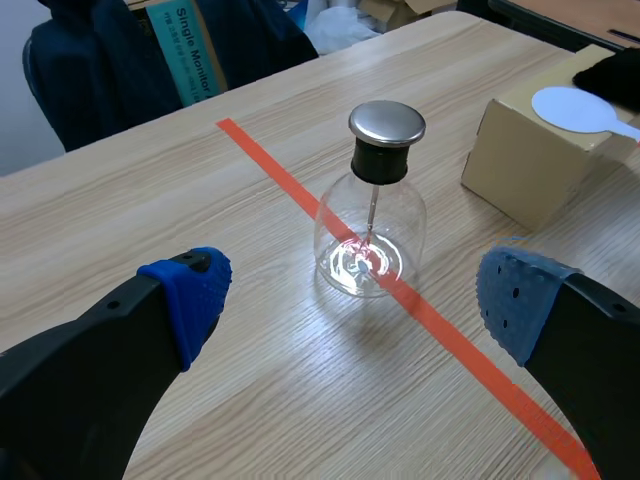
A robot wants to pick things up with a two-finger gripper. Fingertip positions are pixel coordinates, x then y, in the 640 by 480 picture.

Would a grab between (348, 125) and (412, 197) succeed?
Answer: Yes

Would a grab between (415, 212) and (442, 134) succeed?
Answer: No

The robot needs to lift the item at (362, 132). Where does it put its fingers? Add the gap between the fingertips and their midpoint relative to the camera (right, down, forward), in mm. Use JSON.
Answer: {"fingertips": [[329, 148], [427, 140]], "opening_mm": 71, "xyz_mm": [40, -74, 283]}

